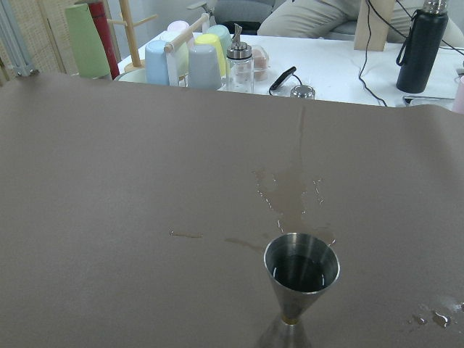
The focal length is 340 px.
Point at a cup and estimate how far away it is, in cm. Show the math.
Pixel: (204, 67)
Opposite edges: (188, 67), (218, 67)
Apparent span = 218 - 188 = 30 px
Physical span ≈ 6.2 cm
Depth = focal length * physical span / apparent span = 340 * 6.2 / 30 = 70.3 cm
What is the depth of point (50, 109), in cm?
62.8
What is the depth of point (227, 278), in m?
0.338
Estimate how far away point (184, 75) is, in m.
0.751
